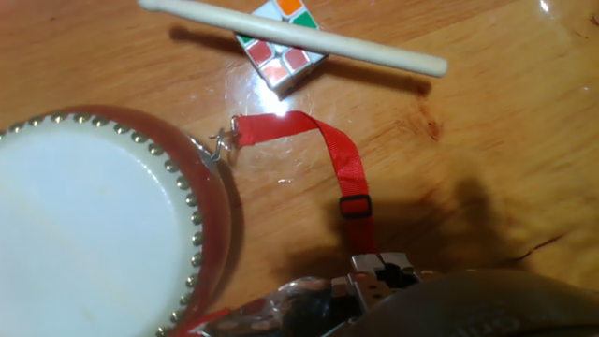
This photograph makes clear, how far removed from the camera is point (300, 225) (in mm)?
379

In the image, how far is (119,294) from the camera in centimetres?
26.3

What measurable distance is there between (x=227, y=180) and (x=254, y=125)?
0.054m

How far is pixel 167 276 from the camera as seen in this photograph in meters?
0.265

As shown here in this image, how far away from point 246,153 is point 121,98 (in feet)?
0.385

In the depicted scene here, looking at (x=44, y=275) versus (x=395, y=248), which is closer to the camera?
(x=44, y=275)

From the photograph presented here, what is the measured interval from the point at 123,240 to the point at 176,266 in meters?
0.036

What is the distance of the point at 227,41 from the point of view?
1.211 ft

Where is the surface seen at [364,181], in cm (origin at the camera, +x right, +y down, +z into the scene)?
(5.2, 0.9, 37.2)

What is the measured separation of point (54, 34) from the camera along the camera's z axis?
36.4 centimetres

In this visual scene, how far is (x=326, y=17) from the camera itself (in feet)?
1.214

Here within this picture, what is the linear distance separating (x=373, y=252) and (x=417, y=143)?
106mm

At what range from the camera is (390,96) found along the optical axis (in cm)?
37.6

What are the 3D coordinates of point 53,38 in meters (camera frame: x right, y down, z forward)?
(-0.216, -0.114, 0.365)

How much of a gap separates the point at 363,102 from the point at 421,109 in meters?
0.052

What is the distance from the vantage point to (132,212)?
261mm

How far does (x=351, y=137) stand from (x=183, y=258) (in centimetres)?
18.2

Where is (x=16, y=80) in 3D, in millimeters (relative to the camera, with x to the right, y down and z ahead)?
(-249, -78, 366)

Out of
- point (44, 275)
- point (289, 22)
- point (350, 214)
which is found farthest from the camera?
point (350, 214)

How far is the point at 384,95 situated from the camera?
375 millimetres

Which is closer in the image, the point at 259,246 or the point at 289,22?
the point at 289,22

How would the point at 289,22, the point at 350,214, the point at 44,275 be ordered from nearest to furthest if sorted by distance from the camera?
the point at 44,275 → the point at 289,22 → the point at 350,214

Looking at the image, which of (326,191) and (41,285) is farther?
(326,191)
